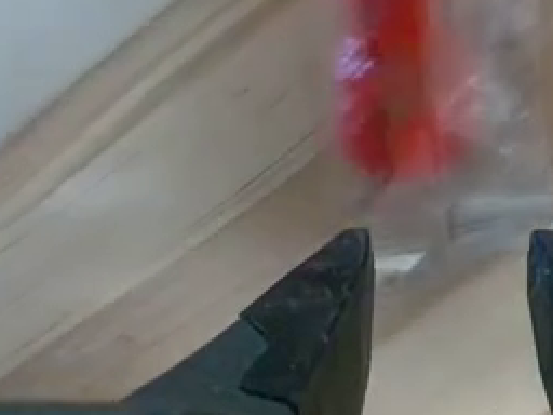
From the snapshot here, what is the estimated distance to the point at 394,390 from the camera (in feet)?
0.424

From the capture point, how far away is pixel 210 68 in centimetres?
10.8

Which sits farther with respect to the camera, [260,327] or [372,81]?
[372,81]

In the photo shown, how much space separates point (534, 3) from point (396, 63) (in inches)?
0.93

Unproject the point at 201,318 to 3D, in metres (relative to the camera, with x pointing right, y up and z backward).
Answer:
(-0.012, -0.019, -0.125)

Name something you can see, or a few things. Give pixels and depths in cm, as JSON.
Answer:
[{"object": "single red-wrapped candy", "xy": [409, 31], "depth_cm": 10.4}]

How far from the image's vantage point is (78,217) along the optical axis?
0.119 metres

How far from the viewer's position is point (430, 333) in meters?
0.125

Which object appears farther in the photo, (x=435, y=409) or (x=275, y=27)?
(x=435, y=409)

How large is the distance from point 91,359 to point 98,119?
1.67 inches

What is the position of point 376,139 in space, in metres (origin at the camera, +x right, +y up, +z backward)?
(0.016, 0.011, -0.110)

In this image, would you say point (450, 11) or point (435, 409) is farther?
point (435, 409)

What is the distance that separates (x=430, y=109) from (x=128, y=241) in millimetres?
53

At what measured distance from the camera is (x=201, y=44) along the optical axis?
10.7cm

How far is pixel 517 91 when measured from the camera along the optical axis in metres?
0.108

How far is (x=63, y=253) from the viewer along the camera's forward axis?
12.1 cm

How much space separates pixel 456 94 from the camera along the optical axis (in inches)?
4.24

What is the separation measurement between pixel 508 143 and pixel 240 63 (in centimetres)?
4.5
